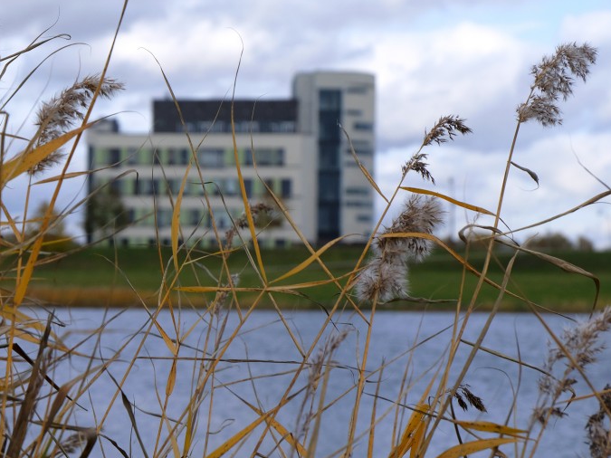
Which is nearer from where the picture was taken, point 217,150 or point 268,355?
point 268,355

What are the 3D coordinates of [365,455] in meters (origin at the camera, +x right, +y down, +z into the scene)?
(0.40, 1.53, 6.13)

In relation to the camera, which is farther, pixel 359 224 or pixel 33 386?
pixel 359 224

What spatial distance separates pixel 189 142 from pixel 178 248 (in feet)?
0.61

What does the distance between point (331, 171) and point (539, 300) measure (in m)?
29.7

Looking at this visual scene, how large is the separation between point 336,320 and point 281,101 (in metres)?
50.5

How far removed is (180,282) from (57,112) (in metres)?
0.39

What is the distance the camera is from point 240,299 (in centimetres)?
169

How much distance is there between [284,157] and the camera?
49.5 metres

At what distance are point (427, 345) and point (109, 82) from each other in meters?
15.2

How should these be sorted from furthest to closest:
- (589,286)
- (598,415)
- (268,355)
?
(589,286) > (268,355) > (598,415)

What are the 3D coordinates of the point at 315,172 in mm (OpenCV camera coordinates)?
(568, -3264, 51994)

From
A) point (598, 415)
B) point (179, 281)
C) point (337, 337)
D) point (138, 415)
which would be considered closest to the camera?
point (337, 337)

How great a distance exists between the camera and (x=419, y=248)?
1.11m

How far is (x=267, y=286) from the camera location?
4.13ft

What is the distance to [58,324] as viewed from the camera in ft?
3.91

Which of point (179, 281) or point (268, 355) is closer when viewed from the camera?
point (179, 281)

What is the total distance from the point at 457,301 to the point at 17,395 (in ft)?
1.82

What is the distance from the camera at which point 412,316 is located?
85.7 feet

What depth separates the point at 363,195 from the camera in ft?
181

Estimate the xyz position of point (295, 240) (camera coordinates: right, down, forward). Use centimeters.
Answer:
(-58, 65, 5215)

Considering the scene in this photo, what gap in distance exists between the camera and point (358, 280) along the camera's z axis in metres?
1.18

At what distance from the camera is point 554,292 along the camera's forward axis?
28.2 meters
